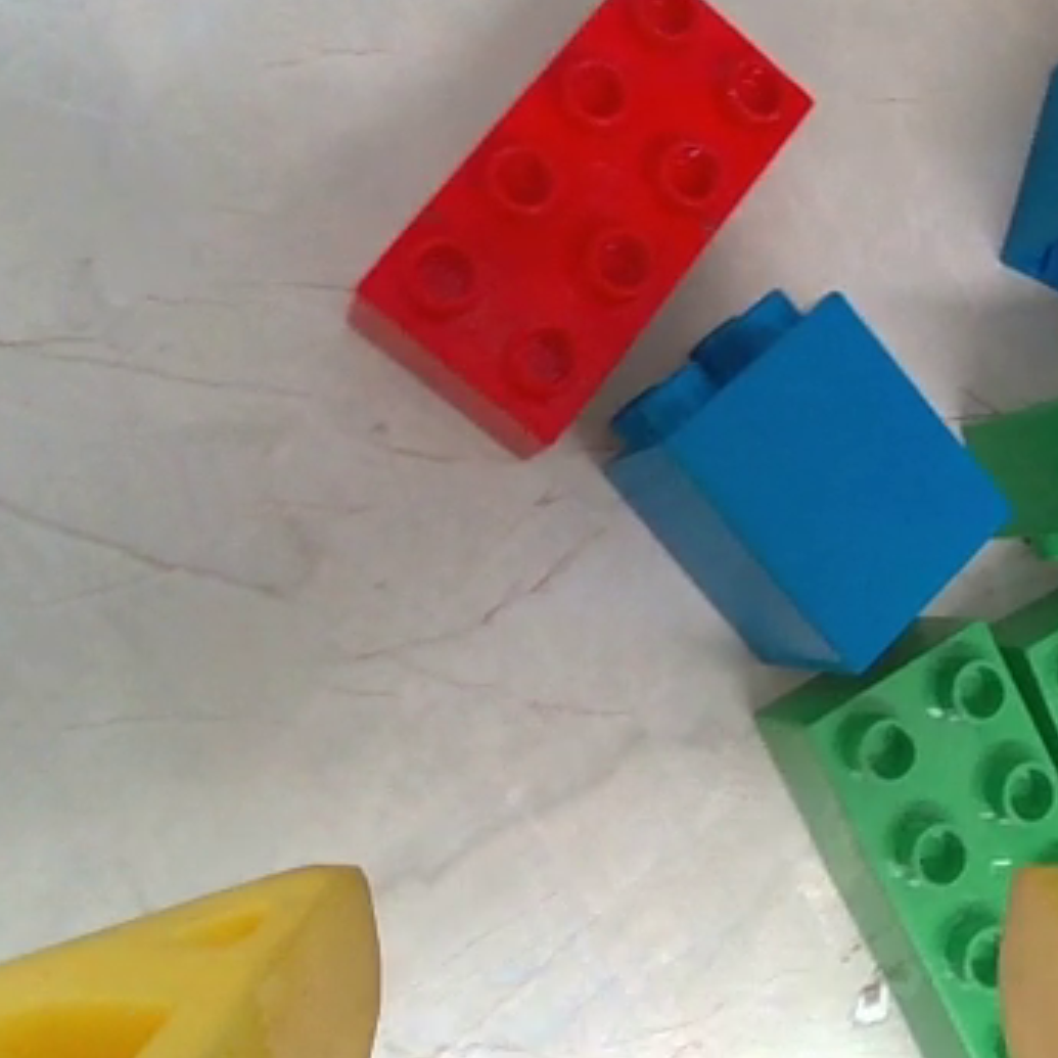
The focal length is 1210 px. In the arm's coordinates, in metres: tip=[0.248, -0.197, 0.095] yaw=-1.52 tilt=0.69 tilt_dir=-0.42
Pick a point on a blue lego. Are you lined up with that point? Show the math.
Blue lego: at (808, 479)
Spot straight below the gripper: (487, 816)
Error right in the image ≈ 0.032 m
Error up in the image ≈ 0.043 m
Image right, in the arm's axes = (cos(yaw), sin(yaw)) = (cos(-1.52), sin(-1.52)) = (0.051, -0.999)
Image up, in the arm's axes = (-sin(yaw), cos(yaw)) = (0.999, 0.051)
Move = error right × image right + error up × image up = 0.032 × (0.051, -0.999) + 0.043 × (0.999, 0.051) = (0.045, -0.030) m
New position = tip + move = (0.248, -0.197) + (0.045, -0.030) = (0.293, -0.227) m
Distance to move = √(0.045² + (-0.030)²) = 0.054 m
Lined up (within 0.02 m)? 0.054 ≥ 0.02, so no
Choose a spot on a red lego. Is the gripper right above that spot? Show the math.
Red lego: at (584, 200)
Spot straight below the gripper: (487, 816)
Error right in the image ≈ 0.006 m
Error up in the image ≈ 0.080 m
Image right, in the arm's axes = (cos(yaw), sin(yaw)) = (cos(-1.52), sin(-1.52)) = (0.051, -0.999)
Image up, in the arm's axes = (-sin(yaw), cos(yaw)) = (0.999, 0.051)
Move = error right × image right + error up × image up = 0.006 × (0.051, -0.999) + 0.080 × (0.999, 0.051) = (0.080, -0.002) m
New position = tip + move = (0.248, -0.197) + (0.080, -0.002) = (0.328, -0.199) m
Distance to move = √(0.080² + (-0.002)²) = 0.080 m
Lined up (within 0.02 m)? 0.080 ≥ 0.02, so no
